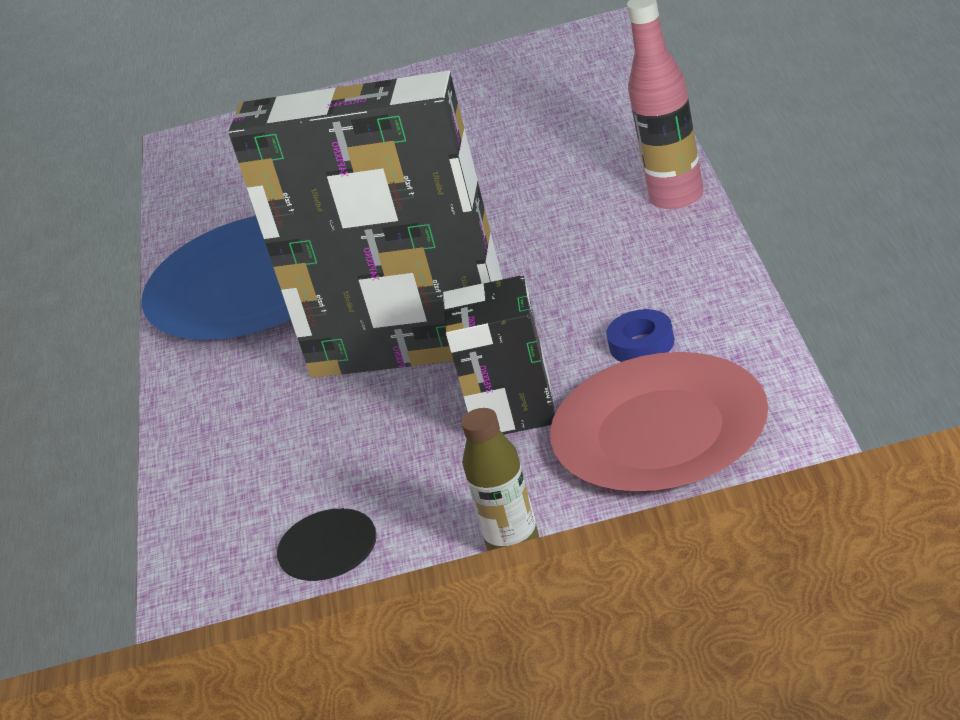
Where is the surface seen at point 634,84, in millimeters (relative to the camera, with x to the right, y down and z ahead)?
(160, -286, 1923)

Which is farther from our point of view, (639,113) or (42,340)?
(42,340)

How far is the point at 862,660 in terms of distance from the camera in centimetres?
121.0

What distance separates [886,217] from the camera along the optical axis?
303.7 centimetres

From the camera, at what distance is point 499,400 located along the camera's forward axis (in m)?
1.715

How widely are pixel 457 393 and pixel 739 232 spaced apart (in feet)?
1.169

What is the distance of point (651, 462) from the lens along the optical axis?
1.654 m

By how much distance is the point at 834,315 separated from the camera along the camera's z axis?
9.359ft

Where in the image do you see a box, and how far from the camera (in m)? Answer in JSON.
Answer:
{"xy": [499, 353], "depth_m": 1.684}

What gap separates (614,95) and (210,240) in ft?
1.684

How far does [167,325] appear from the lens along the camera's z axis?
200.0cm

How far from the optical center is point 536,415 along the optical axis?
1727 mm

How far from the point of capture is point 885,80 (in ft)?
11.140

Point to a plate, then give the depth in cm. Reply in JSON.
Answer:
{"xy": [659, 421], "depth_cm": 169.8}

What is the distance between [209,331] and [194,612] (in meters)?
0.427

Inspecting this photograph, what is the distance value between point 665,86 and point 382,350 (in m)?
0.401

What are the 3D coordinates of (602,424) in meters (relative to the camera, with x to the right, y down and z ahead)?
(0.113, 0.060, 1.713)

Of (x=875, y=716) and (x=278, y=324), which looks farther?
(x=278, y=324)

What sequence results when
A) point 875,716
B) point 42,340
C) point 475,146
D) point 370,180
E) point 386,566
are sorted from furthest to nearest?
point 42,340
point 475,146
point 370,180
point 386,566
point 875,716
